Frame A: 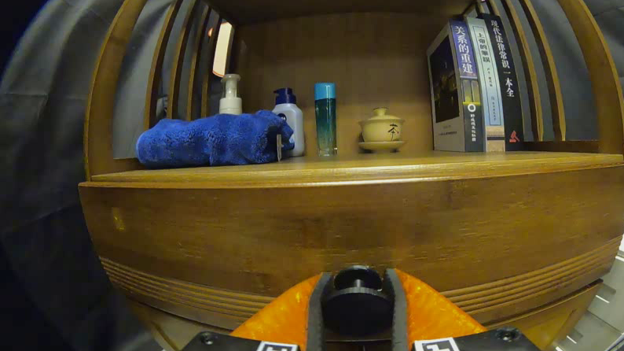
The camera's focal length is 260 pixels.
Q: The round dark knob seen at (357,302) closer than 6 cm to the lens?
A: no
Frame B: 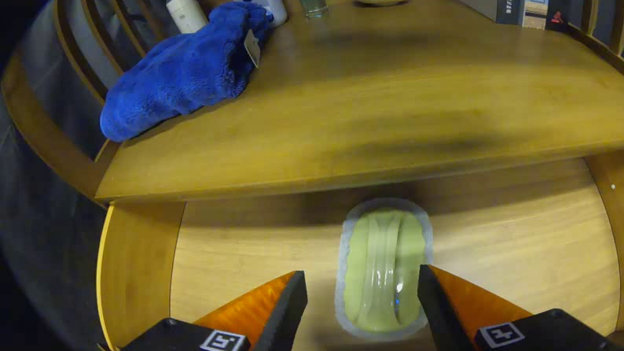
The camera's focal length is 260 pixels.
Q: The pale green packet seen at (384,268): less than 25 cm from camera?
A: yes
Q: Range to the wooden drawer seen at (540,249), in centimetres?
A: 15.1 cm
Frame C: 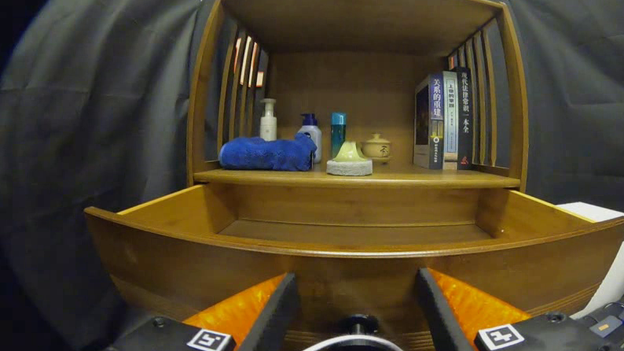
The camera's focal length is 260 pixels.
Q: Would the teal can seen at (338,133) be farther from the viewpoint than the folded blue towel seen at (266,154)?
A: yes
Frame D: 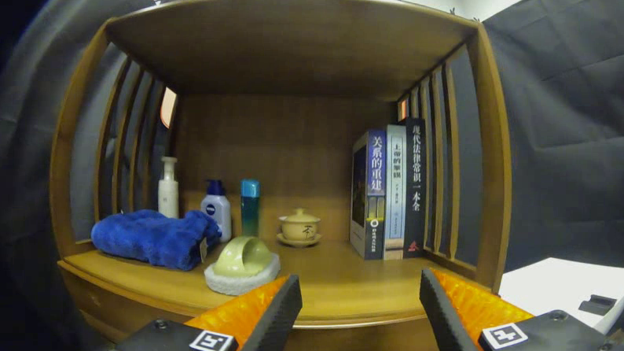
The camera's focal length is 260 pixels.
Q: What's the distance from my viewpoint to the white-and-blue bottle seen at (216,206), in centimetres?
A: 50.2 cm
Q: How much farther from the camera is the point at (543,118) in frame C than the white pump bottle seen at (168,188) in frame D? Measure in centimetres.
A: 41.2 cm
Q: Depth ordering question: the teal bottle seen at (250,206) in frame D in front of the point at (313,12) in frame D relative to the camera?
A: no
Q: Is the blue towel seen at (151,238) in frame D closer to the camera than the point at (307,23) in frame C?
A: yes
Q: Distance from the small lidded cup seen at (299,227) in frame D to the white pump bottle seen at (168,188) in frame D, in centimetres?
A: 29.8 cm
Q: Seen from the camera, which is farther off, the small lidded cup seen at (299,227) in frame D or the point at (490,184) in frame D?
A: the small lidded cup seen at (299,227) in frame D
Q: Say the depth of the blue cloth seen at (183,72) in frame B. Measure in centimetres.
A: 16.4 cm
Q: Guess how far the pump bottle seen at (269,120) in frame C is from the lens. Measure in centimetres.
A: 66.8 cm
